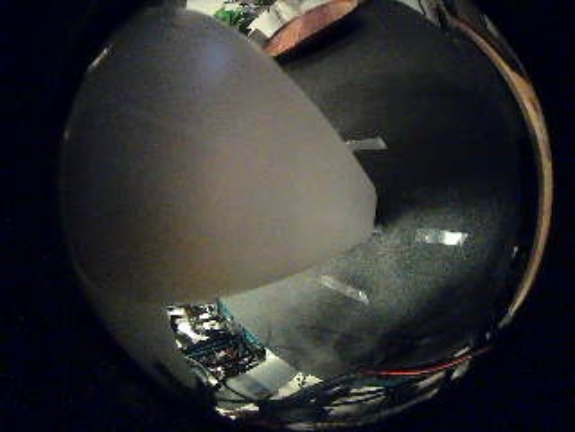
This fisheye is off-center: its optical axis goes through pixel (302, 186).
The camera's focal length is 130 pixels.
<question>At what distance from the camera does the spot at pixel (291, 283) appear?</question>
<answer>Roughly 12.9cm.</answer>
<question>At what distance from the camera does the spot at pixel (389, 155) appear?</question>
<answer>Roughly 10.1cm.</answer>
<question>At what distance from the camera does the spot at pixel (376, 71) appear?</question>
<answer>Roughly 11.7cm.</answer>
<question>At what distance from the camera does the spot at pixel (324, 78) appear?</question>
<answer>Roughly 15.9cm.</answer>
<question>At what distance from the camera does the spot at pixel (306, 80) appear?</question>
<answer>Roughly 17.8cm.</answer>
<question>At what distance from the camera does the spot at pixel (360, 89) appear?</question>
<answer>Roughly 12.6cm.</answer>
